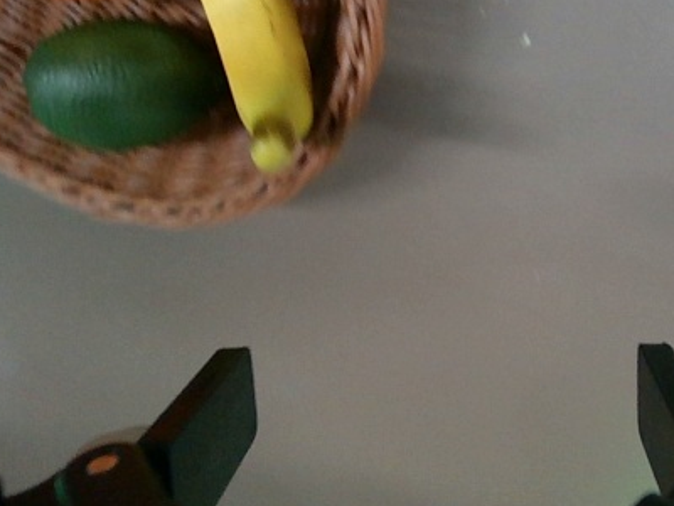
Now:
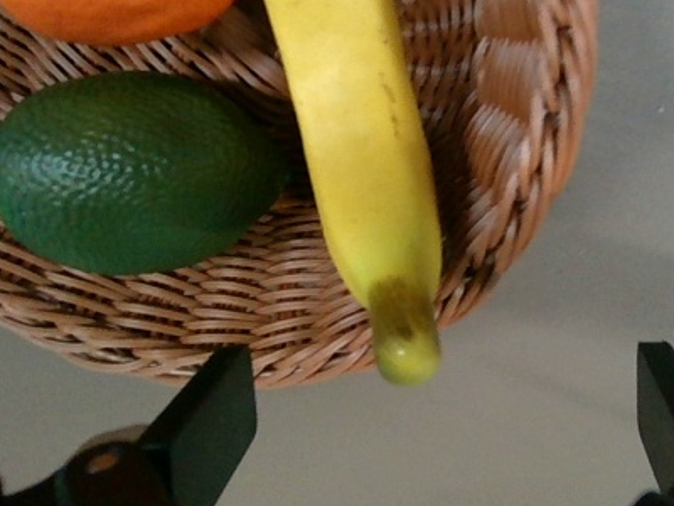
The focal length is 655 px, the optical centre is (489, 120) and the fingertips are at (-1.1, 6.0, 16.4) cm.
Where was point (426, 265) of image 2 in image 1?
[297, 115]
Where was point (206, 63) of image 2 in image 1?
[163, 11]
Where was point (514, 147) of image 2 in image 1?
[346, 36]
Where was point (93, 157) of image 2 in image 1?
[86, 67]
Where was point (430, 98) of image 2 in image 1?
[313, 18]
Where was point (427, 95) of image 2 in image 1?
[311, 16]
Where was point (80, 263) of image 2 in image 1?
[88, 141]
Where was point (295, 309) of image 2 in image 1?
[238, 172]
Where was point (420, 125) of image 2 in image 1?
[297, 32]
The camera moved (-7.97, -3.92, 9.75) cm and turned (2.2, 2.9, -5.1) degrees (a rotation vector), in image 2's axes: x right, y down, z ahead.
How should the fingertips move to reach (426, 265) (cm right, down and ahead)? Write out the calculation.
Same point in image 1: (297, 115)
Lens distortion: small
Corrected for the turn = (297, 115) rotated by (-2.2, -2.9, 5.1) degrees = (261, 121)
Disparity in x = 261 − 426 = -165 px
Pixels from centre = 261 − 489 = -228 px
Depth = (focal length × move right − pixels from centre × move ahead) ÷ disparity = (655 × (-7.97) − (-228) × 9.75) ÷ (-165) = (-5220.35 − (-2223)) ÷ (-165) = -2997.35 ÷ (-165) = 18.2 cm
Right of the camera = (x − centre x) × depth ÷ focal length = (426 − 489) × 18.2 ÷ 655 = -1.8 cm
Down from the camera = (y − centre y) × depth ÷ focal length = (265 − 120) × 18.2 ÷ 655 = 4.0 cm
Offset = (right, down, depth) − fingertips = (-1.8, 4.0, 18.2) − (-1.1, 6.0, 16.4) = (-0.7, -2.0, 1.8) cm
Between the fingers? no
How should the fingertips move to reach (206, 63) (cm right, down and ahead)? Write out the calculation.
Same point in image 1: (163, 11)
Lens distortion: small
Corrected for the turn = (163, 11) rotated by (-2.2, -2.9, 5.1) degrees = (133, 4)
Disparity in x = 133 − 206 = -73 px
Pixels from centre = 133 − 489 = -356 px
Depth = (focal length × move right − pixels from centre × move ahead) ÷ disparity = (655 × (-7.97) − (-356) × 9.75) ÷ (-73) = (-5220.35 − (-3471)) ÷ (-73) = -1749.35 ÷ (-73) = 24.0 cm
Right of the camera = (x − centre x) × depth ÷ focal length = (206 − 489) × 24.0 ÷ 655 = -10.4 cm
Down from the camera = (y − centre y) × depth ÷ focal length = (63 − 120) × 24.0 ÷ 655 = -2.1 cm
Offset = (right, down, depth) − fingertips = (-10.4, -2.1, 24.0) − (-1.1, 6.0, 16.4) = (-9.3, -8.1, 7.6) cm
Between the fingers? no
